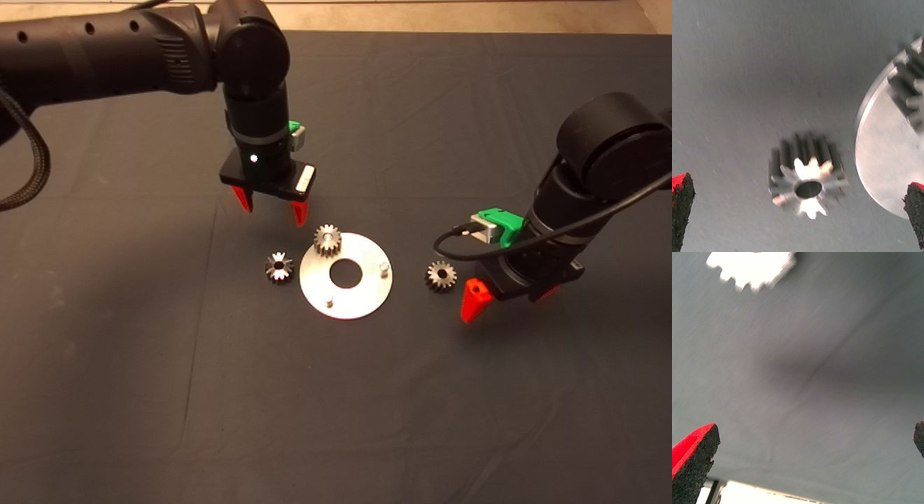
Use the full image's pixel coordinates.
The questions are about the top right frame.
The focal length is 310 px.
### Would you mind estimating how wide the loose gear located at (809,186) is (cm)? Just the number.
3.9

### how far away is the loose gear located at (809,186) from the camera in this shot
(Unit: cm) Just the number.
16.7

